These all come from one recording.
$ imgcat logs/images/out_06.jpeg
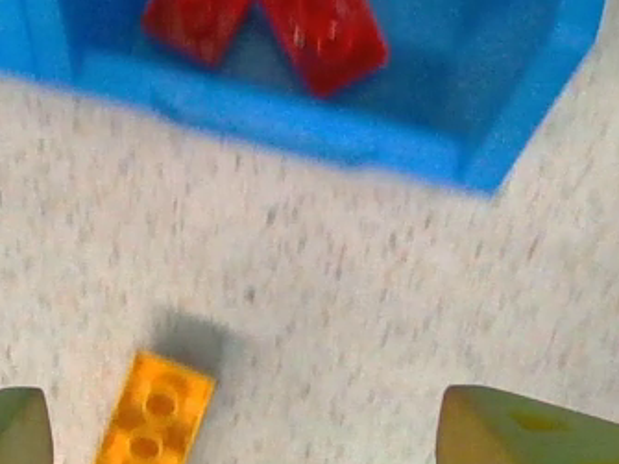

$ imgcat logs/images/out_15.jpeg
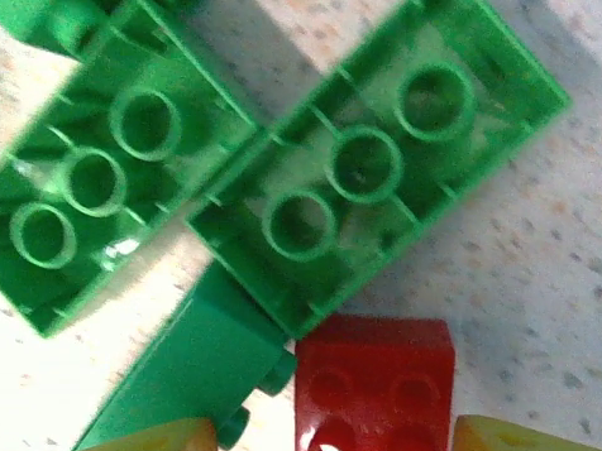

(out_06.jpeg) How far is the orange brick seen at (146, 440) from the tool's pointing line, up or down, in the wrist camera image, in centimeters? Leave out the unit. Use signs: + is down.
+13.7
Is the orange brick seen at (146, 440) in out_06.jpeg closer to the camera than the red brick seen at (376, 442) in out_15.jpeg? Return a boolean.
false
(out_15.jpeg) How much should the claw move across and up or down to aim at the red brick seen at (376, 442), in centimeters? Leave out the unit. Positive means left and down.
(-0.9, +0.6)
